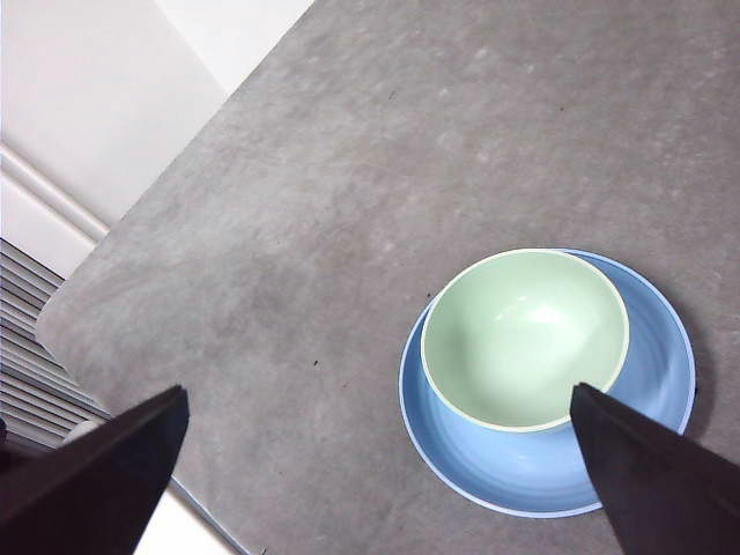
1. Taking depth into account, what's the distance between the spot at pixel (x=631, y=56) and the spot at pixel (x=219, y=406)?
21.0 inches.
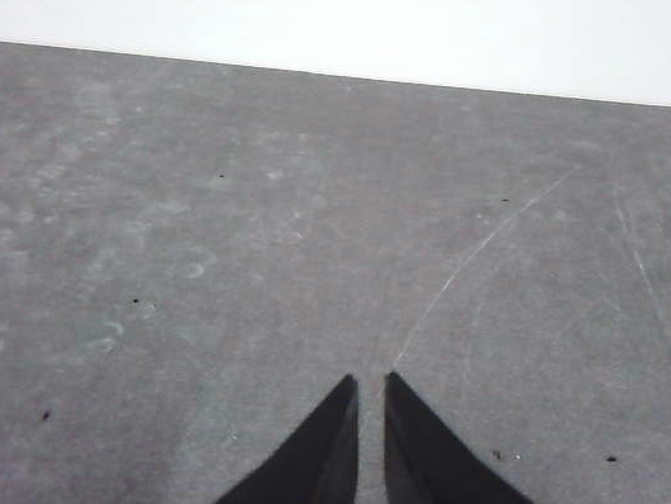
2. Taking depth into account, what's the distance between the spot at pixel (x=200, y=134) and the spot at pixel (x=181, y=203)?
4.8 inches.
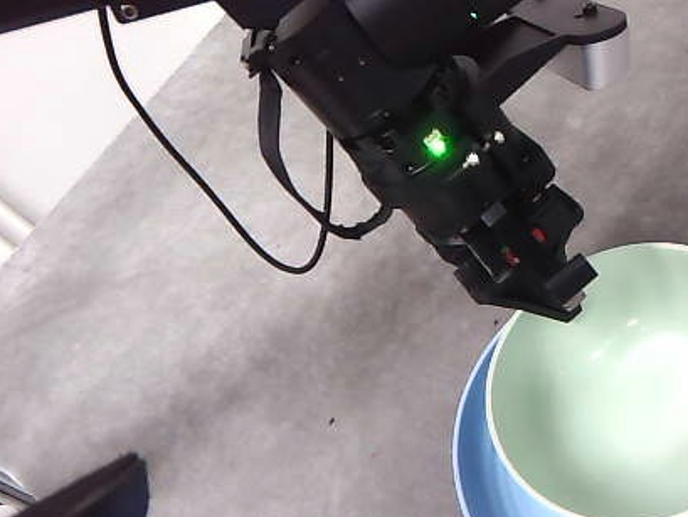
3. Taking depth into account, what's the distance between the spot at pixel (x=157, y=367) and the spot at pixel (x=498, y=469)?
12.0 inches.
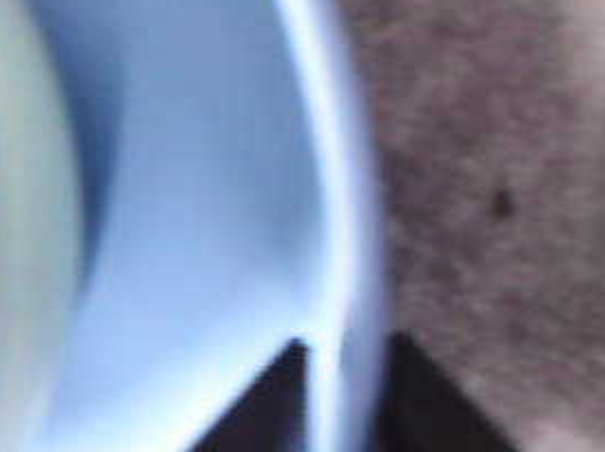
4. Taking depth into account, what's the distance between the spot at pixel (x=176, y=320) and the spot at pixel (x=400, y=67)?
1.9 inches.
